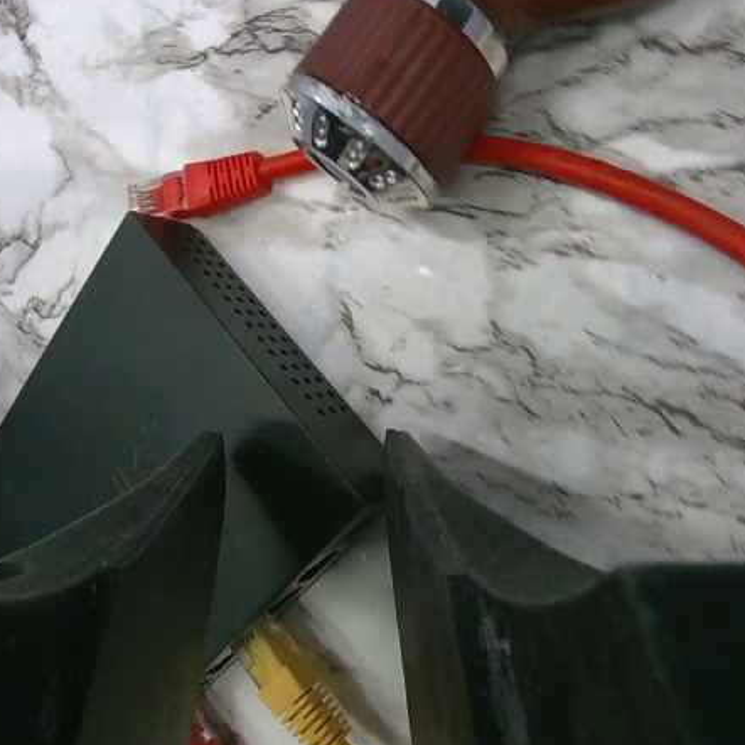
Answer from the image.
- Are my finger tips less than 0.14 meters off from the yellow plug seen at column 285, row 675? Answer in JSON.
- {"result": true}
